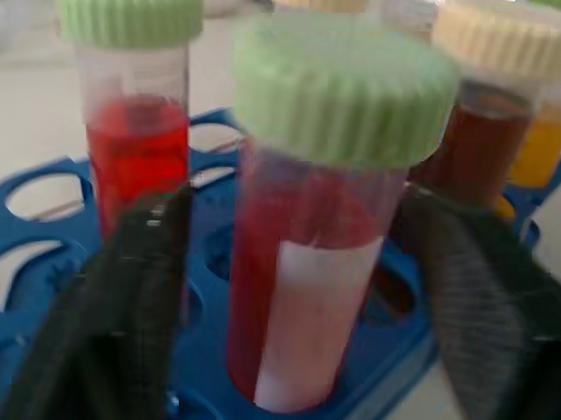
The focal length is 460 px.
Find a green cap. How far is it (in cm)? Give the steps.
Location: (120, 7)
Edges: (57, 8), (202, 8)
Size in the image = 202 − 57 = 145 px
Real size ≈ 3.3 cm
Depth = focal length × real size / size in the image = 460 × 3.3 / 145 = 10.5 cm
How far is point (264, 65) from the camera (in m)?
0.064
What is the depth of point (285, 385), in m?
0.092
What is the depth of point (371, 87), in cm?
6.0
